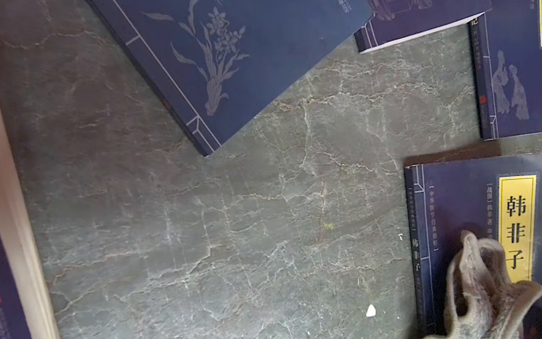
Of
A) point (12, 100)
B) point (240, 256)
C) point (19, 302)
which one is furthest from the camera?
point (240, 256)

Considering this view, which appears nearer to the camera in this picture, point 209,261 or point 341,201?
point 209,261

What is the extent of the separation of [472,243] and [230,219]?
18.8 cm

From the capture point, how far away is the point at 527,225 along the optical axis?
11.69 inches

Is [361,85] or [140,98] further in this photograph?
[361,85]

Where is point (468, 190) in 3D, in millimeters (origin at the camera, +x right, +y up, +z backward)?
(166, -17, -286)

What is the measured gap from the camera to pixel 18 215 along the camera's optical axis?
0.150m

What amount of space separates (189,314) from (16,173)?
11.3cm

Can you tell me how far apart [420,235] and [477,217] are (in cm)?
6.5

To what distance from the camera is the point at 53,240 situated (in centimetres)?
16.8

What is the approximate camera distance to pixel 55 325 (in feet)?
0.525

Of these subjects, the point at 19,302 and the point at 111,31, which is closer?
the point at 19,302

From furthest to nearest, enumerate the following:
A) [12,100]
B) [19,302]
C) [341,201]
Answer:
[341,201] → [12,100] → [19,302]

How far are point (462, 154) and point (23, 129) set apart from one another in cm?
32.4

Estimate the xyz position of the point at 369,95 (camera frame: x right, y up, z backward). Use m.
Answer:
(0.075, 0.052, -0.265)

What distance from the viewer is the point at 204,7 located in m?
0.199

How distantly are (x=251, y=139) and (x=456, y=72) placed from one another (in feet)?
0.682

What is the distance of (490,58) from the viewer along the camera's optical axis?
31.5 cm

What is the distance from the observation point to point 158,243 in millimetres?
190

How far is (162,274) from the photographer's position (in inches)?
7.43

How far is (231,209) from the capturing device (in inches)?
8.26

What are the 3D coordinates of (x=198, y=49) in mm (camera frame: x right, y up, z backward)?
(-42, 63, -198)

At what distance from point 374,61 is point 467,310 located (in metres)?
0.187
